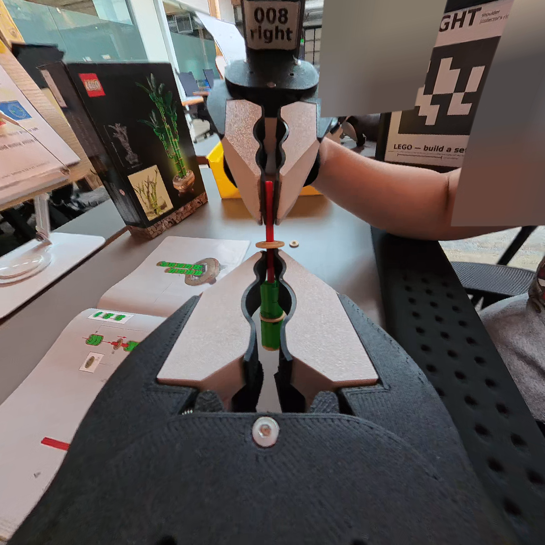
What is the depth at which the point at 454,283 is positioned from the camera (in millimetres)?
296

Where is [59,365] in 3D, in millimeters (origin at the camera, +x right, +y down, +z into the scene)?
(-239, 105, 257)

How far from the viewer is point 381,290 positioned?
0.314m

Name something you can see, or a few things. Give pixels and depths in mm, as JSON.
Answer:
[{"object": "open instruction booklet", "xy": [165, 283], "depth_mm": 357}, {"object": "black perforated panel", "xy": [460, 354], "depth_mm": 222}, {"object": "grey table", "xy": [330, 250], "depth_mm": 398}, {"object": "thin red axle", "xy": [269, 233], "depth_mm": 134}, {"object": "set box", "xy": [129, 141], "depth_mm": 379}]

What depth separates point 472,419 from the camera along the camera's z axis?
181mm

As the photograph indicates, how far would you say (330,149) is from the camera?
27.4 centimetres

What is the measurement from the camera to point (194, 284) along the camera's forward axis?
1.150 feet

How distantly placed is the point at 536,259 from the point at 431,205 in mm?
1754

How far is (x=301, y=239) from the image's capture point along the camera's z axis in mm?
429

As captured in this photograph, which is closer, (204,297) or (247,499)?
(247,499)

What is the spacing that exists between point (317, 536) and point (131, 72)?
0.533 m

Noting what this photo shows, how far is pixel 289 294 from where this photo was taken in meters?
0.098

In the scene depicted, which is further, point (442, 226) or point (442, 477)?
point (442, 226)

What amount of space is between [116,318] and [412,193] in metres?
0.421

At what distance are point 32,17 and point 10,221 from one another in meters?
3.889

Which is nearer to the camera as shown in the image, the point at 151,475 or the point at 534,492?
the point at 151,475

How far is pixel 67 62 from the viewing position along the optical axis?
29.0 centimetres

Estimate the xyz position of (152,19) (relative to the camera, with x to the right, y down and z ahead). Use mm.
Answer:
(-2547, -5394, 4868)
